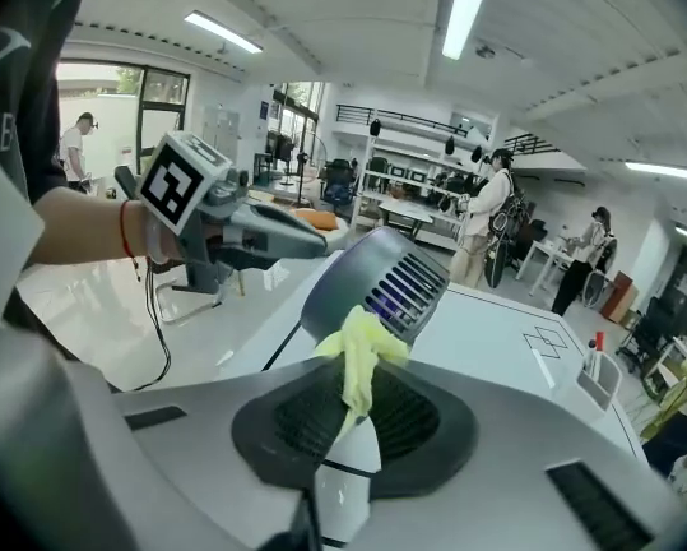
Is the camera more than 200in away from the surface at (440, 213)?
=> No.
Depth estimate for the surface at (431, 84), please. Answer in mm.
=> 2114mm.
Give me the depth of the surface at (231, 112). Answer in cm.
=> 272.1cm.
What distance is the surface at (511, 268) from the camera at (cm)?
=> 297.7cm.
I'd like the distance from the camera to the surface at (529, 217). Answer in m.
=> 3.805m.
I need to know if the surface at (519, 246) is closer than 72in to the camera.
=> No.
